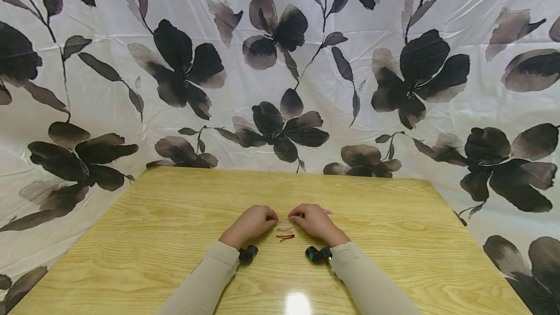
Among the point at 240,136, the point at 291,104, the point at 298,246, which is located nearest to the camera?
the point at 298,246

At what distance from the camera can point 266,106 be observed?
60.0cm

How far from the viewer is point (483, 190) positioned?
1.757 feet

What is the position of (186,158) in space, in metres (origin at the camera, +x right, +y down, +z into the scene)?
(-0.357, 0.008, 0.751)

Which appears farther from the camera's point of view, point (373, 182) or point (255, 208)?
point (373, 182)

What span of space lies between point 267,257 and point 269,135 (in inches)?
14.69

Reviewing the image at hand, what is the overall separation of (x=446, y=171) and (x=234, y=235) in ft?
2.078

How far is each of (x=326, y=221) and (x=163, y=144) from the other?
594 millimetres

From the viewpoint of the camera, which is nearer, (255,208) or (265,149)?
(255,208)

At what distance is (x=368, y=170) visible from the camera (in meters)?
0.743

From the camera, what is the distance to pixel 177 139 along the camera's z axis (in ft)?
2.333

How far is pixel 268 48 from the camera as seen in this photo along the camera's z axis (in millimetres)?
507

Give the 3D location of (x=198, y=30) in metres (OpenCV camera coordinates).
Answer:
(-0.203, -0.320, 0.485)

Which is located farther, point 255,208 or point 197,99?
point 197,99

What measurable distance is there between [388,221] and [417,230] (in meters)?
0.075

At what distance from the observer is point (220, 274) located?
0.395 metres

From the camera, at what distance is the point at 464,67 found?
1.546ft

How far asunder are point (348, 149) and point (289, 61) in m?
0.342

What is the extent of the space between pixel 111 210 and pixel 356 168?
0.761m

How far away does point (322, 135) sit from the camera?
0.655 metres

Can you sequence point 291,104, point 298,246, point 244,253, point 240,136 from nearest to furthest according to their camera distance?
point 244,253
point 298,246
point 291,104
point 240,136

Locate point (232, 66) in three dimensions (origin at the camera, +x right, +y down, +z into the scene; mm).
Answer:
(-137, -250, 533)

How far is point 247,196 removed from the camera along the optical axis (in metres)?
0.663
